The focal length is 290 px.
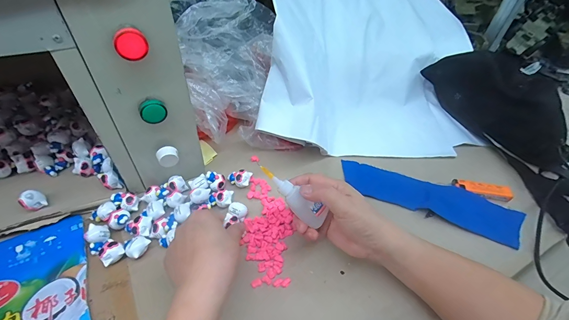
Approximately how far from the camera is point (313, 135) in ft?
1.465

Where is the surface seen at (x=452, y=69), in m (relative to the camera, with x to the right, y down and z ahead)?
(0.312, -0.168, 0.544)

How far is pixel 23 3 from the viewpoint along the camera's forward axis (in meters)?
0.229

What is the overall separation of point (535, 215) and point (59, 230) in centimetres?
67.2

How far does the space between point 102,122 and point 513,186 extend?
0.604 meters

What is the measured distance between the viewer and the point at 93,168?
0.404 m

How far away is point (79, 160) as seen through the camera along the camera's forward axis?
0.400m

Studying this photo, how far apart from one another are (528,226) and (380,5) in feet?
1.604

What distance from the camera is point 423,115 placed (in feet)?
1.901

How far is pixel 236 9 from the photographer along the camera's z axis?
0.474 m

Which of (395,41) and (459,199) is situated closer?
(459,199)

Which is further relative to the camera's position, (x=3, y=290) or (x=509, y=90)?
(x=509, y=90)

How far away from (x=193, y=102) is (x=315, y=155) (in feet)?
0.679

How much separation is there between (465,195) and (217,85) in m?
0.413

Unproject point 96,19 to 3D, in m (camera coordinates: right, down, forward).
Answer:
(-0.161, -0.121, 0.251)

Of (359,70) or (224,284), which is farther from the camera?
(359,70)

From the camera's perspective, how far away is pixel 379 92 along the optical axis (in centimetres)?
56.9

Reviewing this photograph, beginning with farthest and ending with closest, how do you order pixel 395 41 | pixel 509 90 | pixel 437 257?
pixel 395 41, pixel 509 90, pixel 437 257

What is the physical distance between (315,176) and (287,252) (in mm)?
104

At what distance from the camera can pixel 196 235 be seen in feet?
0.935

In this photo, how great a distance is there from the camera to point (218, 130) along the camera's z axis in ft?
1.459

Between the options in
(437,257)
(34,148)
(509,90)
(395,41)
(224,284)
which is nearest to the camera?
(224,284)

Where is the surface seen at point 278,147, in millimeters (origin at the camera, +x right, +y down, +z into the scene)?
(-10, -21, 485)
